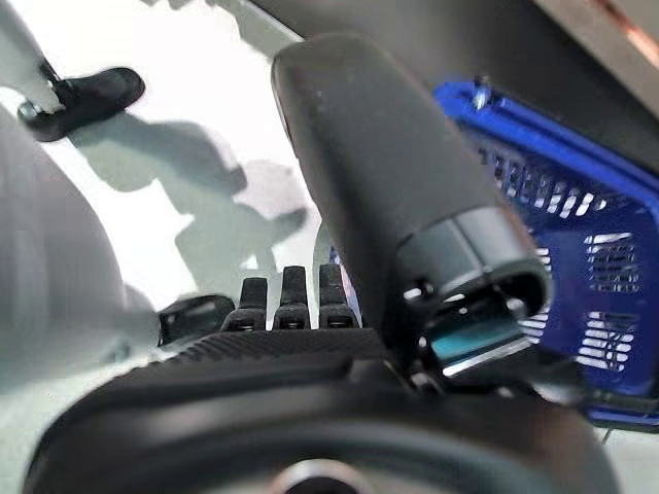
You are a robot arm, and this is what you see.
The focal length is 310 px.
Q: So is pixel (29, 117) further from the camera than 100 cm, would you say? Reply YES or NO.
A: NO
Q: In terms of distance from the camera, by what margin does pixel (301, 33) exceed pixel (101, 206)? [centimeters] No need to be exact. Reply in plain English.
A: The depth offset of pixel (301, 33) relative to pixel (101, 206) is 10 cm.
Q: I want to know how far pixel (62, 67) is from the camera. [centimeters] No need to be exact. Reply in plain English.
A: From where the picture was taken, pixel (62, 67) is about 52 cm away.
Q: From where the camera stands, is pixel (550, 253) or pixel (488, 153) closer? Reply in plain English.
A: Between pixel (550, 253) and pixel (488, 153), the one more in the foreground is pixel (488, 153).
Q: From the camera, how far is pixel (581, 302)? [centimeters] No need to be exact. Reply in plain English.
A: The distance from the camera to pixel (581, 302) is 50 cm.
